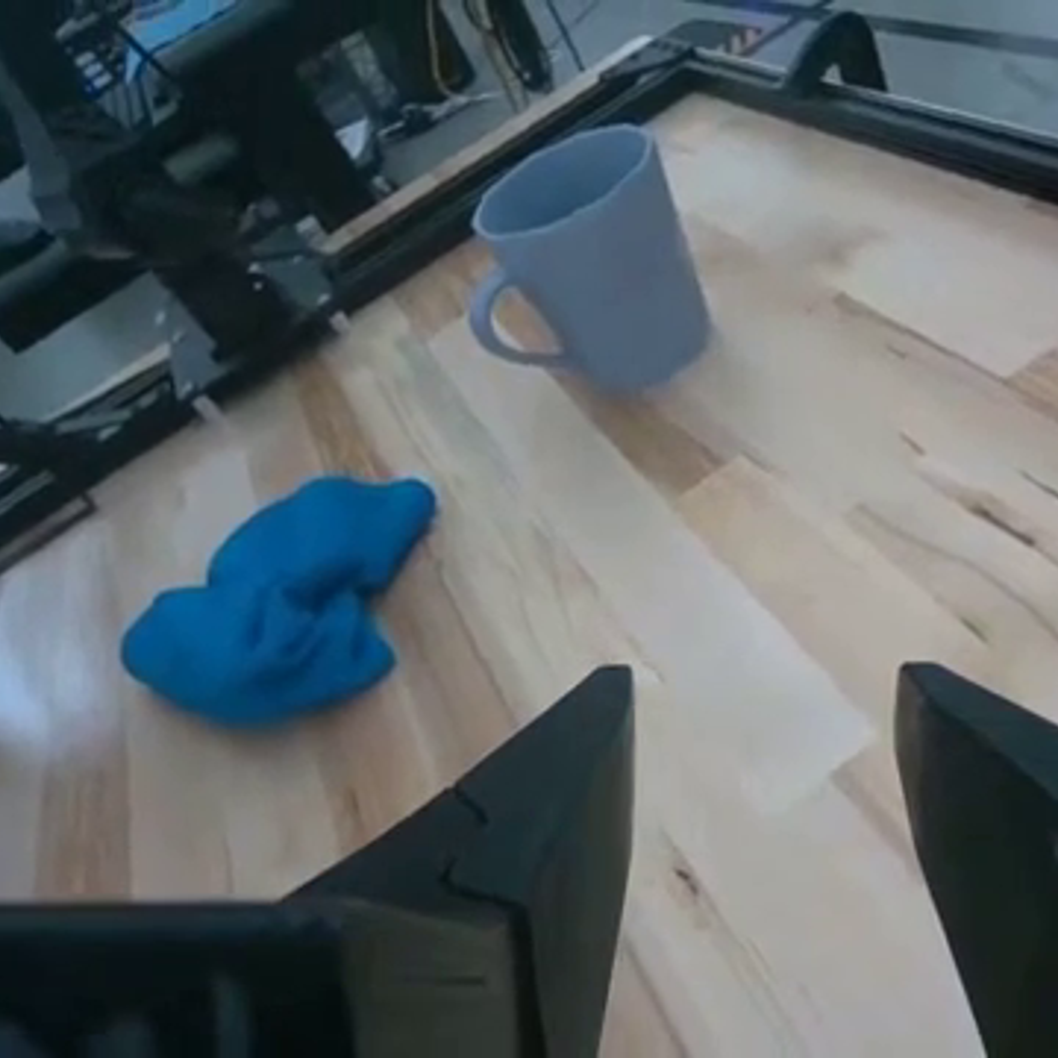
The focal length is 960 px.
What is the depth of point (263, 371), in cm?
67.1
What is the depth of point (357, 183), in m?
1.02
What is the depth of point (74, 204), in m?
0.56
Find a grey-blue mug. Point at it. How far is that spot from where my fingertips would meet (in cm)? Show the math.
Where the fingertips would meet: pixel (765, 695), depth ≈ 10.9 cm
Grey-blue mug: pixel (574, 218), depth ≈ 39.4 cm
Ahead = object depth − fingertip depth = 39.4 − 10.9 = 28.5 cm
Right of the fingertips ≈ -5.1 cm
Down from the fingertips ≈ -14.9 cm
Straight-line distance = √(ahead² + right² + down²) = √(28.5² + (-5.1)² + (-14.9)²) = 32.6 cm
